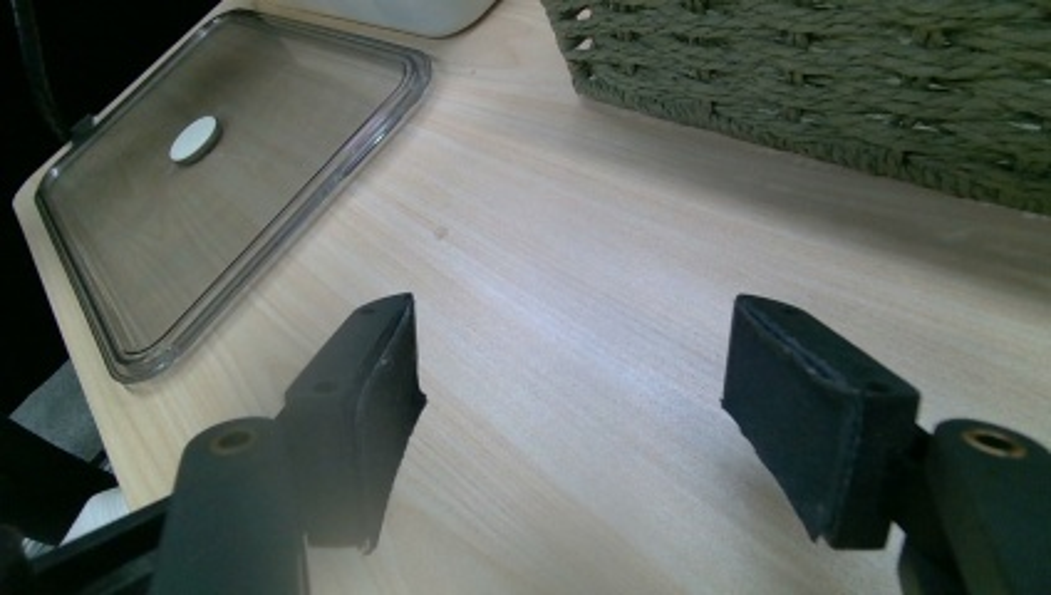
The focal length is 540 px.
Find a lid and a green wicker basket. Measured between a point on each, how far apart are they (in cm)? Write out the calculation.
Lid: pixel (194, 179), depth ≈ 30.7 cm
Green wicker basket: pixel (896, 88), depth ≈ 12.6 cm
Offset across the image ≈ 27.7 cm
Depth offset = 30.7 − 12.6 = 18.1 cm
Total distance = √(offset across the image² + depth offset²) = √(27.7² + 18.1²) = 33.1 cm
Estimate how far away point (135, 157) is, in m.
0.357
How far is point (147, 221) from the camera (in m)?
0.302
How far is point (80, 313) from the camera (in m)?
0.277
